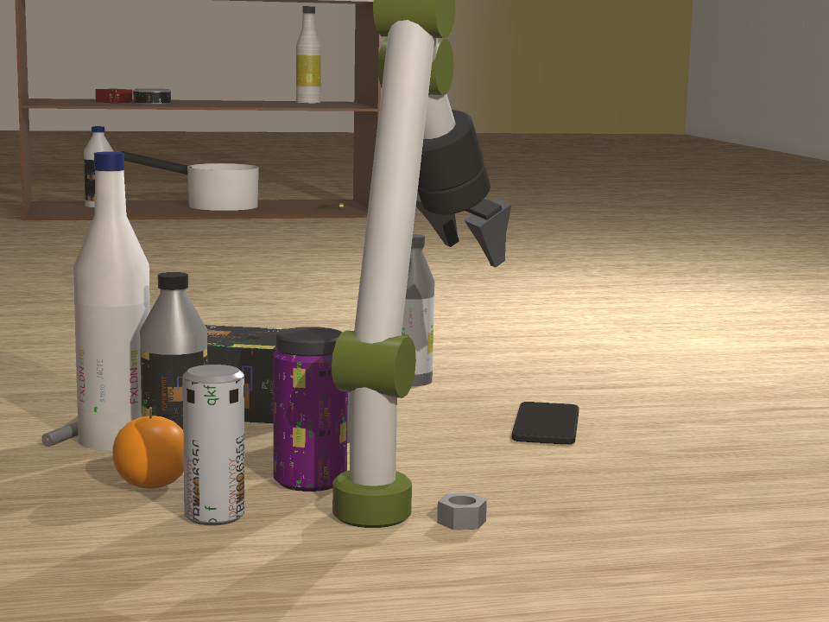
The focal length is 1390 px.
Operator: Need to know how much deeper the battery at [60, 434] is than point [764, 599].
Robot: 0.36 m
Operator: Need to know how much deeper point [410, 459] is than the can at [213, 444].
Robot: 0.22 m
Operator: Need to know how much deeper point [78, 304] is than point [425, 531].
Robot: 0.20 m
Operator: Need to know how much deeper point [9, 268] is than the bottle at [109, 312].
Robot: 1.08 m
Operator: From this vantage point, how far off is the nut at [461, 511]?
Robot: 1.22 m
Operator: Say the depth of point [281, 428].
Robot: 1.30 m
